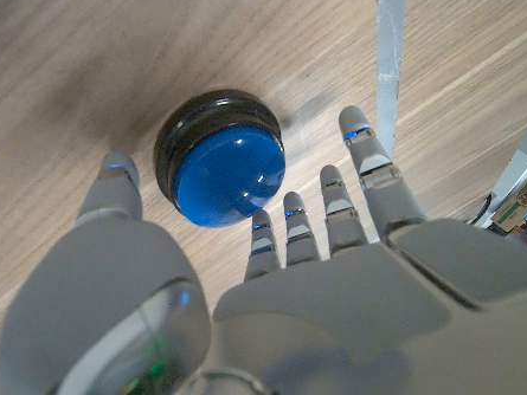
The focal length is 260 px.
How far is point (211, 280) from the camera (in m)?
0.310
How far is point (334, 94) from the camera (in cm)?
18.9
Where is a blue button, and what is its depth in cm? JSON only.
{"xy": [230, 176], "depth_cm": 15.6}
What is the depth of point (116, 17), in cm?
11.4
